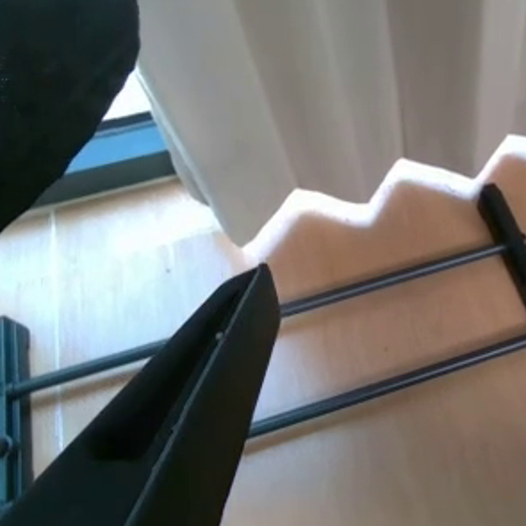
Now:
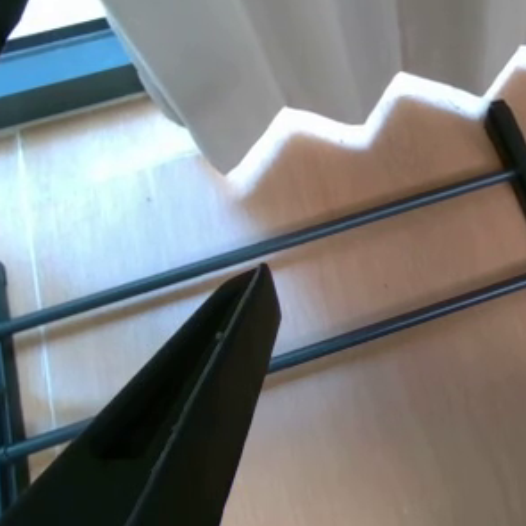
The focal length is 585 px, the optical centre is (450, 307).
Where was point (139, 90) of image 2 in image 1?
[169, 172]
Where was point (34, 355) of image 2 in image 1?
[49, 414]
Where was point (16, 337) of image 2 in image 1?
[34, 396]
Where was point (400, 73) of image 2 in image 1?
[400, 160]
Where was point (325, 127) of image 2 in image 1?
[332, 206]
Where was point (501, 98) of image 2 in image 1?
[492, 182]
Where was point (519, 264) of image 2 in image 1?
[511, 330]
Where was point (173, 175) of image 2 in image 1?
[192, 249]
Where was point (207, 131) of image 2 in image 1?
[227, 204]
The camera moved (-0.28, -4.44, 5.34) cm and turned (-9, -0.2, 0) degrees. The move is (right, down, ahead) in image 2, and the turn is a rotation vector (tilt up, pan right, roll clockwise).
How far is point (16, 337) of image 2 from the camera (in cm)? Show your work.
In image 1: (34, 396)
Lens distortion: small
With the camera's turn undone = (34, 396) rotated by (9, 0.2, 0) degrees = (42, 303)
Shift in y = 303 − 337 = -34 px
Pixels from centre = 303 − 307 = -4 px
Depth = (focal length × move down − pixels from centre × move ahead) / shift = (585 × (-4.44) − (-4) × 5.34) / (-34) = (-2597.4 − (-21.36)) / (-34) = -2576.04 / (-34) = 75.8 cm
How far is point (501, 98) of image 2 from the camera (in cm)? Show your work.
In image 1: (492, 182)
Lens distortion: small
With the camera's turn undone = (492, 182) rotated by (9, 0.2, 0) degrees = (496, 82)
Shift in y = 82 − 98 = -16 px
Pixels from centre = 82 − 307 = -225 px
Depth = (focal length × move down − pixels from centre × move ahead) / shift = (585 × (-4.44) − (-225) × 5.34) / (-16) = (-2597.4 − (-1201.5)) / (-16) = -1395.9 / (-16) = 87.2 cm
